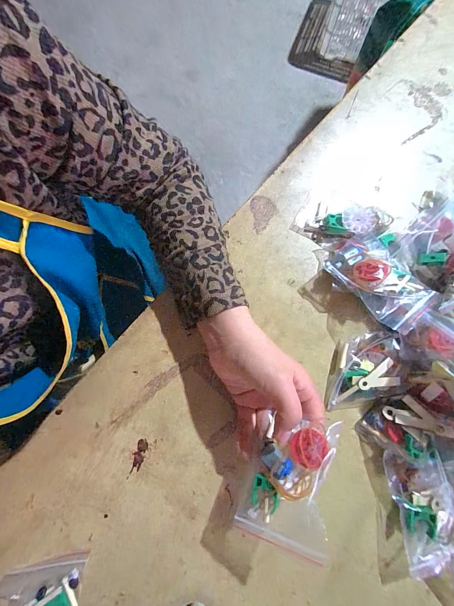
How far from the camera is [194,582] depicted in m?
0.275

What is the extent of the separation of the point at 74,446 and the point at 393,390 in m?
0.364

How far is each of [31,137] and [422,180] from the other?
0.450 m

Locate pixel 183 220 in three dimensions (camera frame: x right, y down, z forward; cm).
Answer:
(-4.6, -8.7, 28.1)

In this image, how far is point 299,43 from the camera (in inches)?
51.36

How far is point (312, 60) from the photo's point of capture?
1.275m

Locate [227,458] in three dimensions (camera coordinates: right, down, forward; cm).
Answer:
(0.1, 17.4, 29.9)

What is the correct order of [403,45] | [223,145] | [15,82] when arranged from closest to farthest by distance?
[15,82] < [403,45] < [223,145]

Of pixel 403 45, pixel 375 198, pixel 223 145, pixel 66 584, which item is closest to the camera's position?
pixel 66 584

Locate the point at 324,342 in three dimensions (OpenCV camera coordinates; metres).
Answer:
(0.119, 0.048, 0.325)

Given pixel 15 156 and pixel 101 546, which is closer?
pixel 15 156

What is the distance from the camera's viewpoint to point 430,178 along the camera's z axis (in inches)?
14.60

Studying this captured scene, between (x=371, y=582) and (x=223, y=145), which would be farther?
(x=223, y=145)

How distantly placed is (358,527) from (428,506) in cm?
7.5

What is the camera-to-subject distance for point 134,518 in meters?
0.288

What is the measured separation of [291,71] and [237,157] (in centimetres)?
53.8

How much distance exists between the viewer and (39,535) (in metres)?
0.284

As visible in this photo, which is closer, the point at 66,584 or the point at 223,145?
the point at 66,584

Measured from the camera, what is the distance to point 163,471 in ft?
0.974

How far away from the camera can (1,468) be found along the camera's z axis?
29.4 cm

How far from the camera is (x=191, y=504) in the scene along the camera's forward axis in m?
0.291

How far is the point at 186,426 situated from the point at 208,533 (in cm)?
11.0

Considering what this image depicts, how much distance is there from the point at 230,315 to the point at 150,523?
0.794 ft
